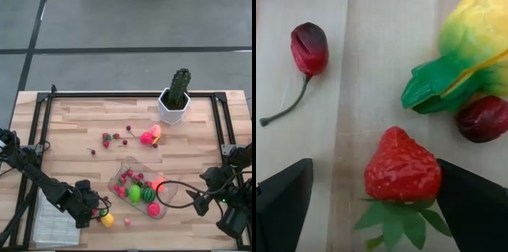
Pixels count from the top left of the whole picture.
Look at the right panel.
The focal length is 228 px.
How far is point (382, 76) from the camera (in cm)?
11.5
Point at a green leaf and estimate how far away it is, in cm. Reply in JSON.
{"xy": [441, 78], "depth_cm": 9.1}
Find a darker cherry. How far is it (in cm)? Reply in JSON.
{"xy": [485, 117], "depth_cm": 10.0}
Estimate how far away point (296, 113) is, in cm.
11.2
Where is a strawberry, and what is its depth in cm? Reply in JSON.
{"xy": [401, 168], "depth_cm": 8.8}
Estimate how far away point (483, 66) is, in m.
0.09
